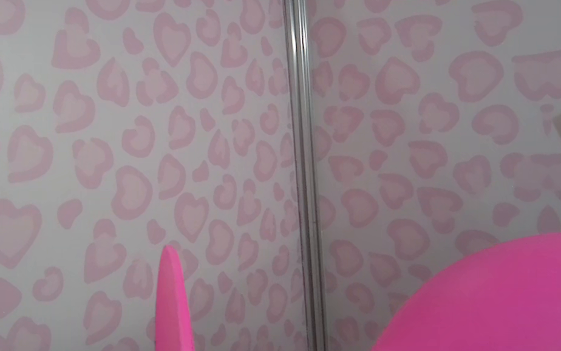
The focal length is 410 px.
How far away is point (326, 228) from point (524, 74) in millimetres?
410

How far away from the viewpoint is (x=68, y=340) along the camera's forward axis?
0.478 meters

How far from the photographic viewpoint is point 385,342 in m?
0.119

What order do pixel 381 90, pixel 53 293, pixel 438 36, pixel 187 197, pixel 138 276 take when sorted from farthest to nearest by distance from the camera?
pixel 381 90 → pixel 438 36 → pixel 187 197 → pixel 138 276 → pixel 53 293

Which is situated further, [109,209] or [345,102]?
[345,102]

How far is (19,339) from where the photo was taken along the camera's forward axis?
1.405ft

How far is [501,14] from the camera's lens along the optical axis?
684mm

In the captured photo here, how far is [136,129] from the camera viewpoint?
561 millimetres

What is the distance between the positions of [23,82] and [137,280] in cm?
29.6

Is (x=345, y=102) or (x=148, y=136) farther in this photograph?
(x=345, y=102)

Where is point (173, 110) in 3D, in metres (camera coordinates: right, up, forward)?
(-0.171, 0.096, 0.615)

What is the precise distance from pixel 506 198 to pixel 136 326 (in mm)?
590

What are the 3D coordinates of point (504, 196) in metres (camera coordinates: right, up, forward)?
(0.329, -0.029, 0.720)

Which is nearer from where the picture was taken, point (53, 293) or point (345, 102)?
point (53, 293)

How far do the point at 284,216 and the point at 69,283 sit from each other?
1.496ft

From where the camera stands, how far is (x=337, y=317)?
91.0 cm

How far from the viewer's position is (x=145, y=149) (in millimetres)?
574

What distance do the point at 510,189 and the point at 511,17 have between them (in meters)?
0.238

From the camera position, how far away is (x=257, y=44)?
30.44 inches

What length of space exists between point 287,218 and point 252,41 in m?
0.334

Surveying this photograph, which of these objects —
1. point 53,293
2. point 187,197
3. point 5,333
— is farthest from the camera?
point 187,197

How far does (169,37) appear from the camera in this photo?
60.8 centimetres

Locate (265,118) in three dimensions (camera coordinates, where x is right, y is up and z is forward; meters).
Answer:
(-0.037, 0.103, 0.792)
